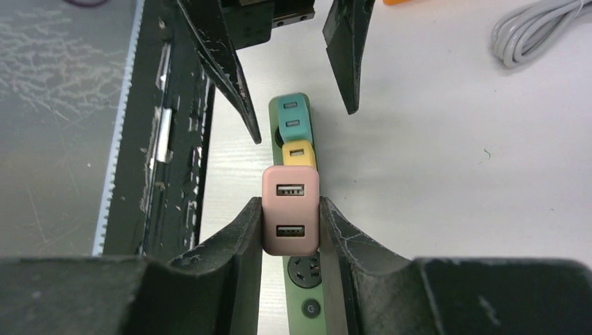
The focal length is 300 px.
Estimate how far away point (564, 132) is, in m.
0.299
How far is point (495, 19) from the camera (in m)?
0.340
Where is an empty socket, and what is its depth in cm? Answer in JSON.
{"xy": [305, 271], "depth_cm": 27.9}
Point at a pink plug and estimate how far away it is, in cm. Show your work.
Position in the image: (291, 210)
Endpoints: (290, 165), (290, 255)
Size in the image = 255 − 165 = 90 px
Actual size ≈ 3.9 cm
Depth = focal length × actual size / size in the image = 300 × 3.9 / 90 = 13.0 cm
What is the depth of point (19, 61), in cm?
45.4
